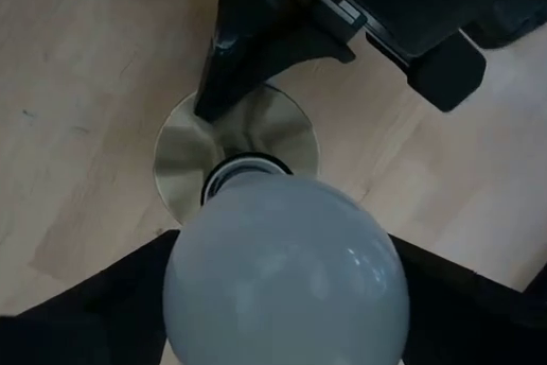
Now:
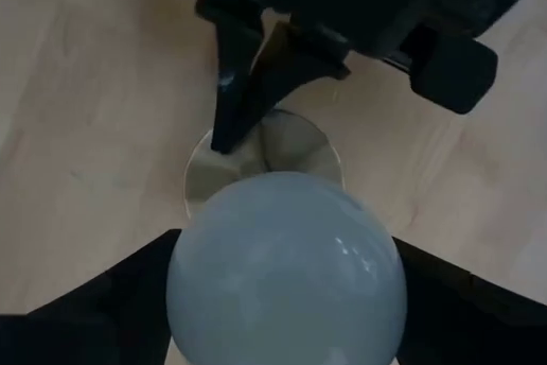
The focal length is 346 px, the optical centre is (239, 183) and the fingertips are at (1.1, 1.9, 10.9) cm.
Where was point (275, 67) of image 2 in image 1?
[283, 38]
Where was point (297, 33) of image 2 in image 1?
[303, 3]
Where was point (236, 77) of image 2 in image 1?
[238, 42]
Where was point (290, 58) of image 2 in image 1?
[300, 31]
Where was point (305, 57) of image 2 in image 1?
[314, 33]
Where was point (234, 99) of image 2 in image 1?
[229, 64]
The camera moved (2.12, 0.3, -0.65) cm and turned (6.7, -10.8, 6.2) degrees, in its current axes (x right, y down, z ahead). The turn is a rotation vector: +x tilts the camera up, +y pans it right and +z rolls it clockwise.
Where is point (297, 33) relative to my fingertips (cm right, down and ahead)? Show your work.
Match in image 1: (303, 3)
Lens distortion: small
With the camera's turn undone = (303, 3) rotated by (-6.7, 10.8, -6.2) degrees = (350, 35)
Shift in x = 350 - 297 = 53 px
Pixels from centre = 350 - 239 = 111 px
Depth = (focal length * move right - pixels from centre * move ahead) / shift = (346 * 2.12 - 111 * (-0.65)) / 53 = (733.52 - (-72.15)) / 53 = 805.67 / 53 = 15.2 cm
Right of the camera = (x - centre x) * depth / focal length = (297 - 239) * 15.2 / 346 = 2.5 cm
Down from the camera = (y - centre y) * depth / focal length = (33 - 183) * 15.2 / 346 = -6.6 cm
From the fingertips = (right, down, depth) - fingertips = (2.5, -6.6, 15.2) - (1.1, 1.9, 10.9) = (1.4, -8.5, 4.3) cm
Between the fingers? no
